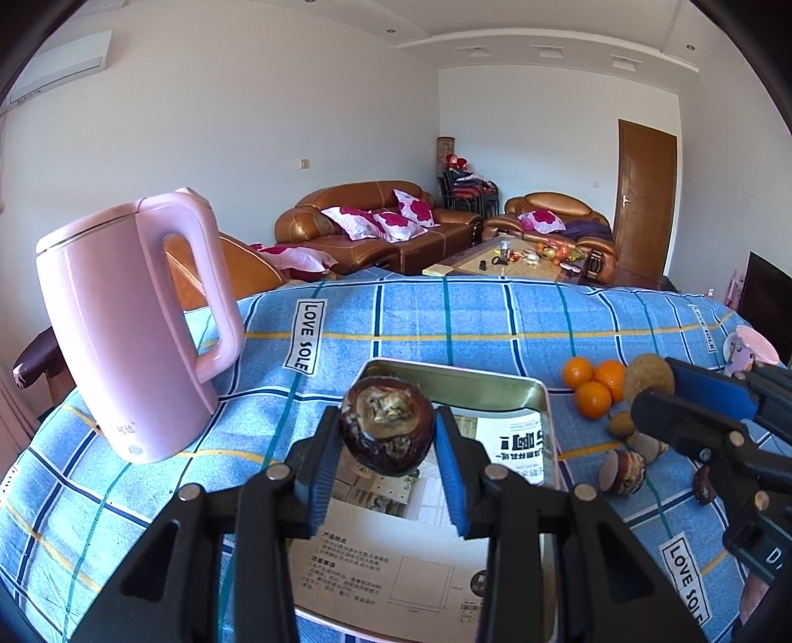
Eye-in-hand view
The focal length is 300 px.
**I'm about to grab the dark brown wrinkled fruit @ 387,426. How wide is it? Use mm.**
35 mm.

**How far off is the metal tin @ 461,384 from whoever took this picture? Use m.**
0.244 m.

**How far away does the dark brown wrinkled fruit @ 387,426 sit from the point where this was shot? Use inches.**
4.1 in.

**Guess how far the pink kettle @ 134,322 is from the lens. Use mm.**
172 mm.

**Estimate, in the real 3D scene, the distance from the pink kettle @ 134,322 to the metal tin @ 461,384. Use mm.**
270 mm.

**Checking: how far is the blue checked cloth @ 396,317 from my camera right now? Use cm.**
33.6 cm.

